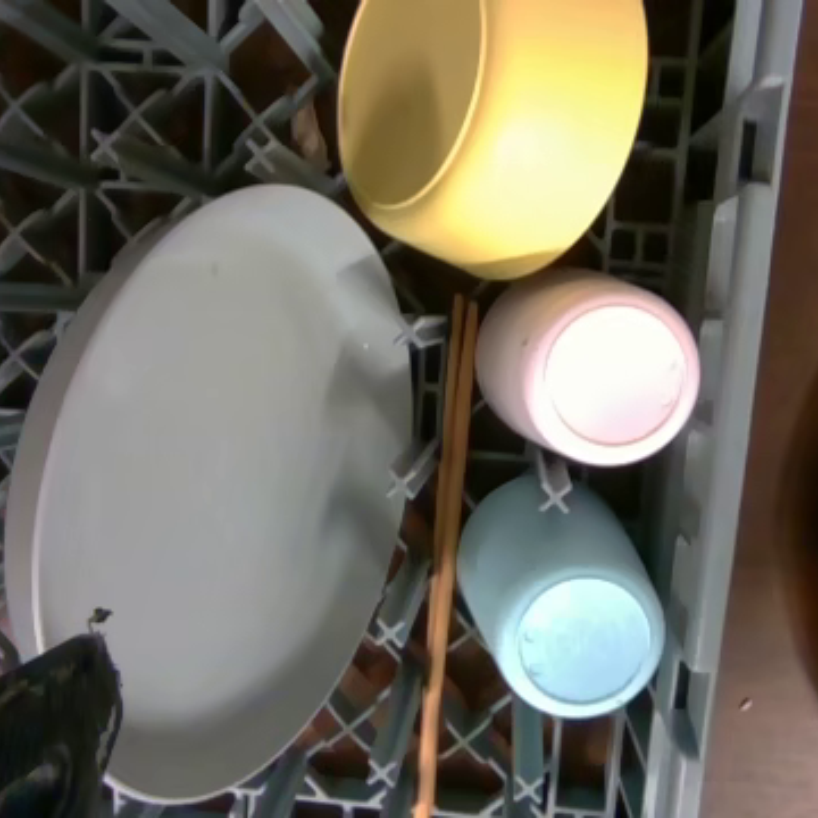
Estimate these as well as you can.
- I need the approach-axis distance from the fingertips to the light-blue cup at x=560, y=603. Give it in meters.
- About 0.116 metres, forward only.
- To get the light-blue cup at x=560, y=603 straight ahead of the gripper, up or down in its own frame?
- In the gripper frame, the vertical direction toward the light-blue cup at x=560, y=603 is down.
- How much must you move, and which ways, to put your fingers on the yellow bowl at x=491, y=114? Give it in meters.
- About 0.003 metres right, 0.056 metres up and 0.151 metres forward.
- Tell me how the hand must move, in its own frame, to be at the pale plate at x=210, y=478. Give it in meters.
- The hand-frame displacement from the fingertips to the pale plate at x=210, y=478 is 0.085 metres left, 0.050 metres down and 0.129 metres forward.
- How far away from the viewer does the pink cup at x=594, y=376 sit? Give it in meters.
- The depth is 0.230 metres.
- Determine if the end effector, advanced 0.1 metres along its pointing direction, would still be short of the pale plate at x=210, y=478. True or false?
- true
